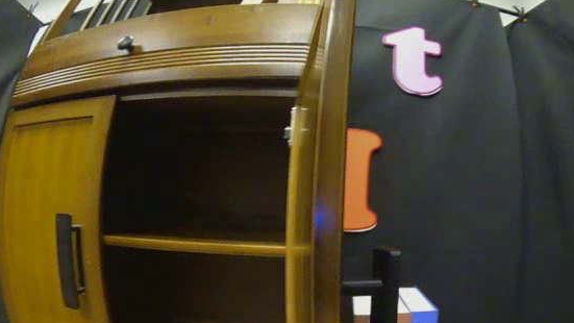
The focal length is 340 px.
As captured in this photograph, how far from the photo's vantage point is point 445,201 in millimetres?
909

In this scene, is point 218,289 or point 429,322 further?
point 218,289

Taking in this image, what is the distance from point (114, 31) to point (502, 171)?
110.4 cm

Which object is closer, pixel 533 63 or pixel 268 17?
pixel 268 17

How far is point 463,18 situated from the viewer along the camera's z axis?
1095 millimetres

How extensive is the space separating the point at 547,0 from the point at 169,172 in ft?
4.842

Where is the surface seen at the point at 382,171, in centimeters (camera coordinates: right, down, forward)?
(28.2, 3.0, 96.0)

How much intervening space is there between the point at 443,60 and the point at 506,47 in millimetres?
302

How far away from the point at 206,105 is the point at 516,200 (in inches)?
36.86

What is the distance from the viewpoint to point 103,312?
0.415 m

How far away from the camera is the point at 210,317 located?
0.793m

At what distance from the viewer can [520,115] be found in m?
0.968

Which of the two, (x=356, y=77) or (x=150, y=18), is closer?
(x=150, y=18)

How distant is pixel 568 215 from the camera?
2.204 ft

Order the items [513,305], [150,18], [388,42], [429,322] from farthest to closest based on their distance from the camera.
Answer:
[388,42], [513,305], [150,18], [429,322]

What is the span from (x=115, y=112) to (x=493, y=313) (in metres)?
1.131

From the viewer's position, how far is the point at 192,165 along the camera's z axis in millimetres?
820

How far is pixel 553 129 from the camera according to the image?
0.797 metres

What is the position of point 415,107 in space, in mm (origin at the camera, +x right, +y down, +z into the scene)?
(395, -203, 997)

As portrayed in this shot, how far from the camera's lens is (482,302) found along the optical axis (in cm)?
80.3

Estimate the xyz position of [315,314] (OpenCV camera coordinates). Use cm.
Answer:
(0.9, 7.0, 12.3)

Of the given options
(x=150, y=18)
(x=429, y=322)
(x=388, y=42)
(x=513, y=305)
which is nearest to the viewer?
(x=429, y=322)

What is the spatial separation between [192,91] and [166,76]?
0.050m
